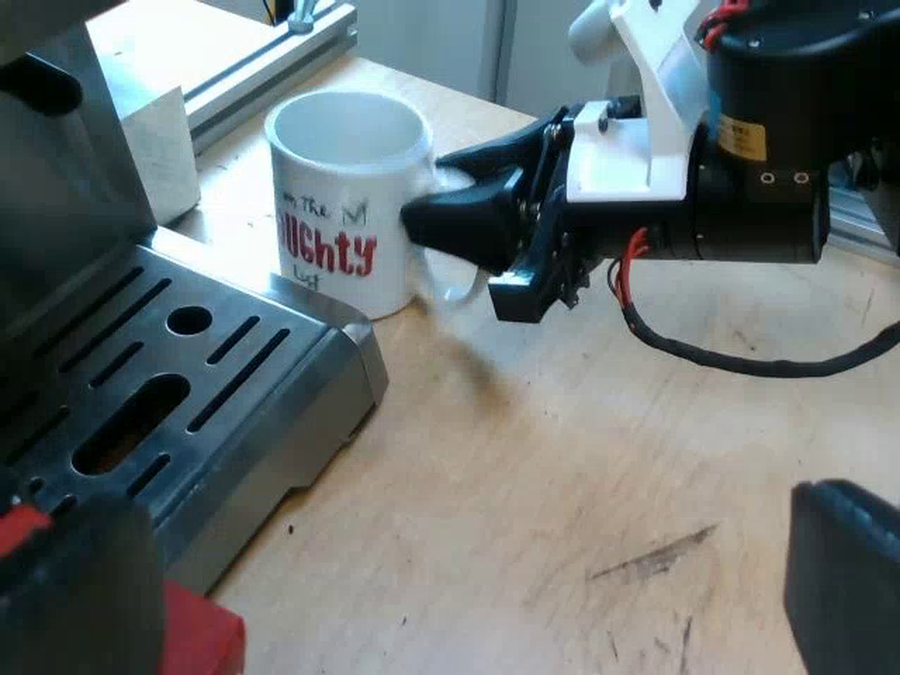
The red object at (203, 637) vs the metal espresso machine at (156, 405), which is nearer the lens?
the red object
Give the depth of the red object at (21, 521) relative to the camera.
It's roughly 14.4 centimeters from the lens.
